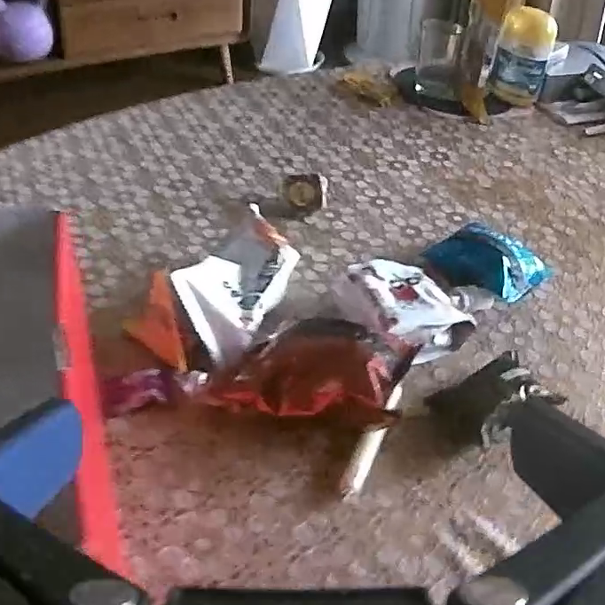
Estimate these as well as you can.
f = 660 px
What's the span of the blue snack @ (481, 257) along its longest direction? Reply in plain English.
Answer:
That's around 2.9 inches.
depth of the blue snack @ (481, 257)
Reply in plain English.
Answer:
17.4 inches.
